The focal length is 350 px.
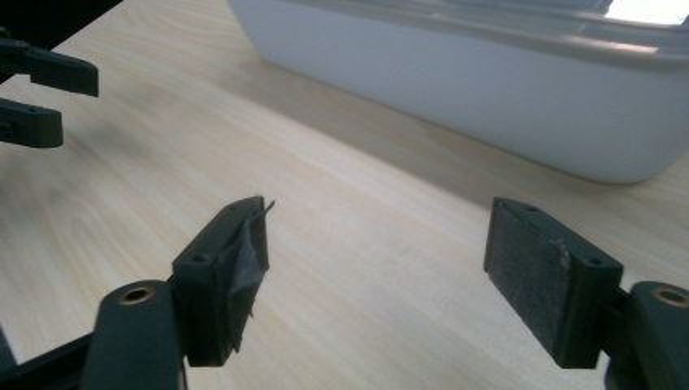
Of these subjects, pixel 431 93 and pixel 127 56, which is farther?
pixel 127 56

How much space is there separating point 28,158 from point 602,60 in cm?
43.2

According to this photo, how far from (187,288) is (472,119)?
17.7 cm

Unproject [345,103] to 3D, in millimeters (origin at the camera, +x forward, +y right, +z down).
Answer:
(251, 1, -65)

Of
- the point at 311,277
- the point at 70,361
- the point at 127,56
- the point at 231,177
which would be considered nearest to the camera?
the point at 70,361

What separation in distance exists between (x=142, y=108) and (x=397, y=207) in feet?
0.851

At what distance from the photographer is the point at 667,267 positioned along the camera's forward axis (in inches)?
5.82

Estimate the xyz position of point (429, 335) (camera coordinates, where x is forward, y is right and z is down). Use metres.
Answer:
(0.159, 0.039, 0.063)

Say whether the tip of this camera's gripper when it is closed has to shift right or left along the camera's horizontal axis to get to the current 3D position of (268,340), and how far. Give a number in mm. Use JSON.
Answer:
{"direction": "left", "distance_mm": 46}

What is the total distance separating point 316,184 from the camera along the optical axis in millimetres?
221

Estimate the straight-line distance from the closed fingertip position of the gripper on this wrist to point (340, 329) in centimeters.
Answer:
8.3

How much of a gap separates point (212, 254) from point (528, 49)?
0.465 feet

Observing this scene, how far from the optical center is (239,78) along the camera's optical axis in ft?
0.988

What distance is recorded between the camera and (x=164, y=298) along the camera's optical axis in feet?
0.209

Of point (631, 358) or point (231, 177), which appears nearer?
point (631, 358)

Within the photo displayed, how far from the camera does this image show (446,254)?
17.6cm

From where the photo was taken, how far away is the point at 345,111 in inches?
9.74

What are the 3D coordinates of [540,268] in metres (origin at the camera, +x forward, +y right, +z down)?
(0.079, 0.044, 0.017)

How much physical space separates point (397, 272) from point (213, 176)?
0.481ft

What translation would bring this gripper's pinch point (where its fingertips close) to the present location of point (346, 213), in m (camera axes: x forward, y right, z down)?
(0.091, -0.007, 0.004)

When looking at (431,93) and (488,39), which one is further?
(431,93)

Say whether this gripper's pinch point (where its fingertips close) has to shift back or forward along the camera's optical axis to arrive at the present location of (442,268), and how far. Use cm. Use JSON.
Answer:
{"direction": "forward", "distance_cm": 6.0}

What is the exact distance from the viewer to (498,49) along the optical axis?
0.150 m

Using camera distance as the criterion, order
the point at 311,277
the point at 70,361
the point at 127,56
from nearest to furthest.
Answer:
the point at 70,361, the point at 311,277, the point at 127,56

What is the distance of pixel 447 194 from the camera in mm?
193

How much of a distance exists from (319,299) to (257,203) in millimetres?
100

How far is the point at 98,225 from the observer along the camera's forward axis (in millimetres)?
253
